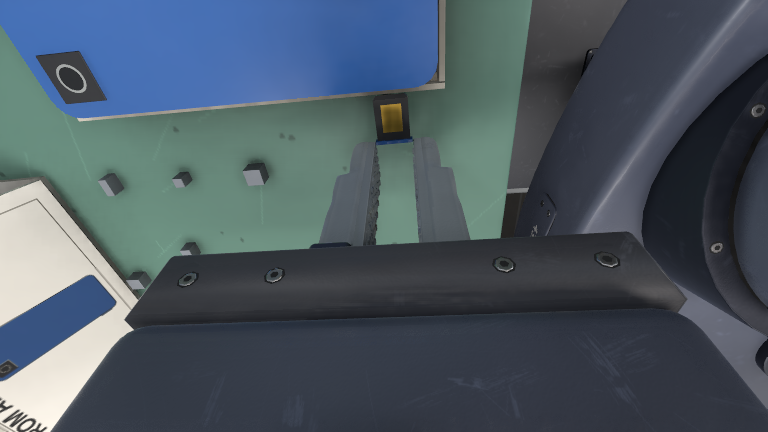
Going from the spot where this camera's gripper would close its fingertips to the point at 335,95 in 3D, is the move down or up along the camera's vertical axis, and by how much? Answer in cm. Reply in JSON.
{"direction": "up", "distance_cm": 2.4}

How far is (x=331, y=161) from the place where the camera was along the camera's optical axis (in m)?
0.190

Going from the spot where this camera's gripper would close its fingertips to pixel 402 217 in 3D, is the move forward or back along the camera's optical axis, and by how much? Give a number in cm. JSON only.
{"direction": "forward", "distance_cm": 4.9}

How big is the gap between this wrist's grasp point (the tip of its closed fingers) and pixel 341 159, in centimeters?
4.1

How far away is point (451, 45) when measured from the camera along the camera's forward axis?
153mm

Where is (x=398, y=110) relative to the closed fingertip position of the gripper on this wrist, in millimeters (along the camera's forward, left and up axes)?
(-17, 0, 18)

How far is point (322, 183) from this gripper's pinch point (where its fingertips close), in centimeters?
5.7

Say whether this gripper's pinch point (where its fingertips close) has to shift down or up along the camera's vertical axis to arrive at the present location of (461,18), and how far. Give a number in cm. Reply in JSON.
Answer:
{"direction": "up", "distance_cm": 5.9}

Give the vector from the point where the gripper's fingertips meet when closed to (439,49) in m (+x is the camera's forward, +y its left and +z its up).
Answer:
(-0.028, -0.016, 0.039)

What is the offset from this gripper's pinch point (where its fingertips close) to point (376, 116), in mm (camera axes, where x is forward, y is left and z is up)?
(-15, 9, 16)

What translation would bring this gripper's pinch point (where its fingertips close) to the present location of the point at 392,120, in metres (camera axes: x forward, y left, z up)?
(-0.014, 0.002, 0.014)

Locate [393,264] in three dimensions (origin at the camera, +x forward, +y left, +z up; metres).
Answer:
(0.074, -0.002, -0.011)

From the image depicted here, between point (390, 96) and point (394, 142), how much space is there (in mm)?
20

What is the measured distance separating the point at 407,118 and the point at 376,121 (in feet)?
0.045

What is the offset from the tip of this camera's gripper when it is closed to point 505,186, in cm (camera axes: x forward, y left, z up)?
(3.4, -6.5, -1.1)

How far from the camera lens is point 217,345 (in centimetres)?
6.1

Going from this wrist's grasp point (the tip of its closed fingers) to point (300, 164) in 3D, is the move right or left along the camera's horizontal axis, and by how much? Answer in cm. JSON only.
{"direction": "left", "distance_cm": 5.4}

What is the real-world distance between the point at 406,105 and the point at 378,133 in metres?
0.018

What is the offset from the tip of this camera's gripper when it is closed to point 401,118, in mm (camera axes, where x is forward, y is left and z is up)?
(-15, -2, 15)

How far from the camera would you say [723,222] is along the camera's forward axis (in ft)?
0.466
